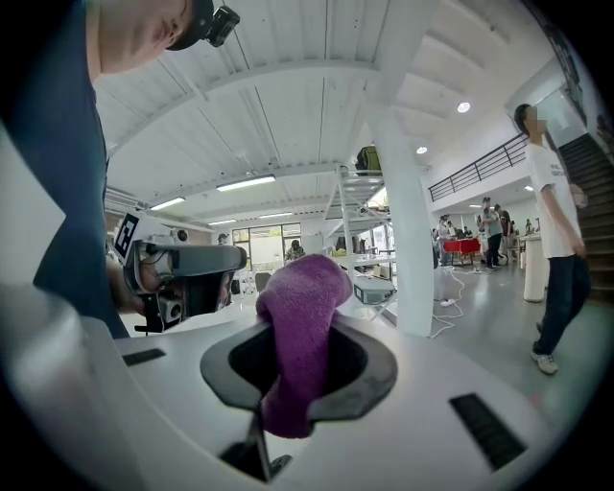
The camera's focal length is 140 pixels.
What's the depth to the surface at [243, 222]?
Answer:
The surface at [243, 222] sits about 5235mm away.
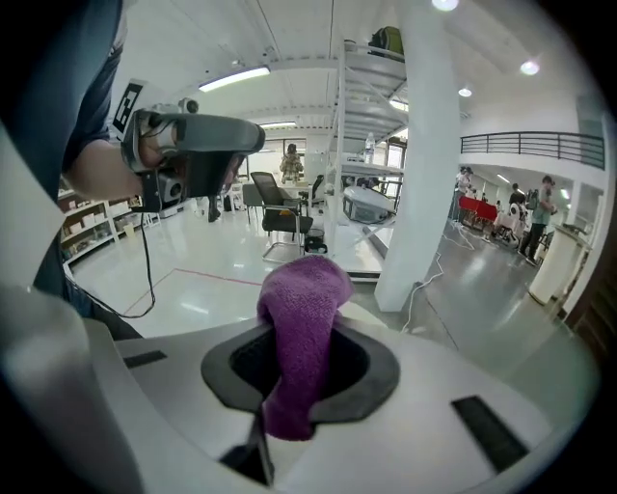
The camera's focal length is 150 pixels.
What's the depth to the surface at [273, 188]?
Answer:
The surface at [273, 188] sits about 1611mm away.
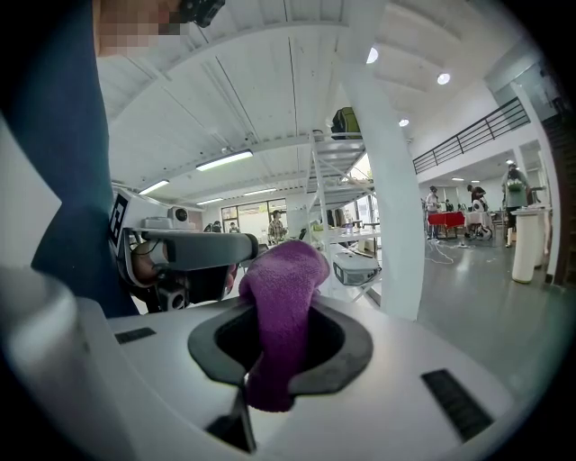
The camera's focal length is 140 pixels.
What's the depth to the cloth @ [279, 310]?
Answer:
The cloth @ [279, 310] sits about 74mm away.
